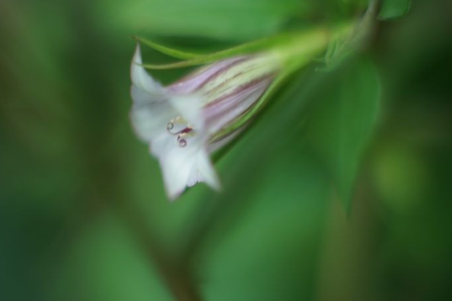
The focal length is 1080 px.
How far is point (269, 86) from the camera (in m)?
0.125
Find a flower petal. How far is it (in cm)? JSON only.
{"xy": [182, 165], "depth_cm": 12.4}
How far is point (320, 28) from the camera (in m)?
0.129
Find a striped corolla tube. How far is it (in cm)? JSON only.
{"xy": [197, 114], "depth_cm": 11.9}
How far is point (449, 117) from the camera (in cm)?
15.1
